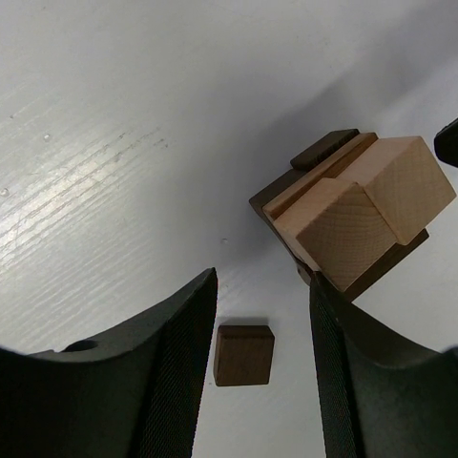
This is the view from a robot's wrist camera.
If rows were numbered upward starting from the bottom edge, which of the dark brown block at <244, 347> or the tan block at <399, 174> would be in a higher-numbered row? The tan block
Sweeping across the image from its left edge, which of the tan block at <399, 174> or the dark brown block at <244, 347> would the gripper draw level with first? The dark brown block
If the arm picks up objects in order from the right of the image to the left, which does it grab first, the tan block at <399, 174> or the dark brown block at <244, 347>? The tan block
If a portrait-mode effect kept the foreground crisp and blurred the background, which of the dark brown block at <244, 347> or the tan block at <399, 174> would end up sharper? The tan block
